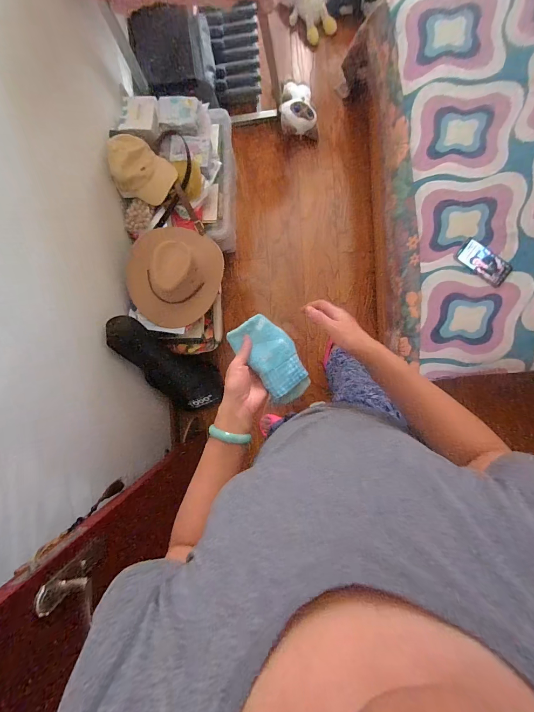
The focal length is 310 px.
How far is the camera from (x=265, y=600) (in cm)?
20.5

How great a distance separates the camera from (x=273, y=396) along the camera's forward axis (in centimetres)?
51.5

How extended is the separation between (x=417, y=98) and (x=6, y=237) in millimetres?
1160

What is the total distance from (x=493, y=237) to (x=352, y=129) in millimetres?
886

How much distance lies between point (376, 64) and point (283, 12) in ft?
2.21

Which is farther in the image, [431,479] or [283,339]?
[283,339]

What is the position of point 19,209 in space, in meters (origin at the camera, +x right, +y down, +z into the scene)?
(-0.568, -0.336, 0.708)

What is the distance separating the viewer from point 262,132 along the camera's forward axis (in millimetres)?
1384

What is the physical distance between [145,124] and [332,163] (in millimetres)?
807

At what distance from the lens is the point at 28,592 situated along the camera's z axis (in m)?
0.52

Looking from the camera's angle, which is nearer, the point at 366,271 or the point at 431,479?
the point at 431,479

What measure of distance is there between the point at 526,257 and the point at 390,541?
1050 mm

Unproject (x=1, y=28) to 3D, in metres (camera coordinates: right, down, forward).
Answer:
(-0.573, -0.707, 0.667)

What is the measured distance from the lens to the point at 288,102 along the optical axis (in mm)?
1313

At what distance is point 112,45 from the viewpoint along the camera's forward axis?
40.91 inches

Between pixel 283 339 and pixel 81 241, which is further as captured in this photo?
pixel 81 241

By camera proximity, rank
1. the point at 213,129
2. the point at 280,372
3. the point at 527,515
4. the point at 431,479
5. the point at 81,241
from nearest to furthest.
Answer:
1. the point at 527,515
2. the point at 431,479
3. the point at 280,372
4. the point at 81,241
5. the point at 213,129

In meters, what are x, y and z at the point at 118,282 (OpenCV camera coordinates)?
(-0.503, -0.247, 1.046)

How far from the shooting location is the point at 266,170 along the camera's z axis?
1.43 metres

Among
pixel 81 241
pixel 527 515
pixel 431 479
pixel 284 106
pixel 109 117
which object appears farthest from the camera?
pixel 284 106

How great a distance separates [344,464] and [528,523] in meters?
0.14

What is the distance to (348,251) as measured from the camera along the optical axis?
1392mm

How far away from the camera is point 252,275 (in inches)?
57.06
